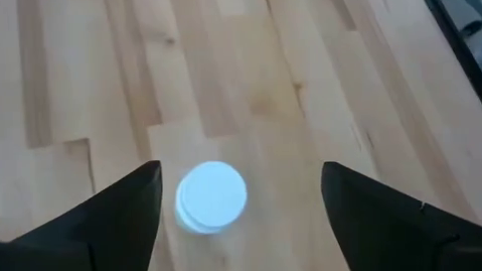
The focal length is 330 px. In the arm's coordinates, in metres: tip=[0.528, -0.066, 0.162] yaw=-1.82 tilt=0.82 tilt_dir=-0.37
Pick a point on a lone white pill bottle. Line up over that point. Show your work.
Lone white pill bottle: at (211, 197)
Spot straight below the gripper: (216, 214)
Offset right in the picture ≈ -0.003 m
Offset up in the picture ≈ 0.008 m
Picture right, in the arm's axes = (cos(yaw), sin(yaw)) = (cos(-1.82), sin(-1.82)) = (-0.247, -0.969)
Picture up, in the arm's axes = (-sin(yaw), cos(yaw)) = (0.969, -0.247)
Move = offset right × picture right + offset up × picture up = -0.003 × (-0.247, -0.969) + 0.008 × (0.969, -0.247) = (0.008, 0.001) m
New position = tip + move = (0.528, -0.066) + (0.008, 0.001) = (0.536, -0.065) m
Distance to move = √(0.008² + 0.001²) = 0.008 m
Lined up before moving (within 0.02 m)? 0.008 < 0.02, so yes
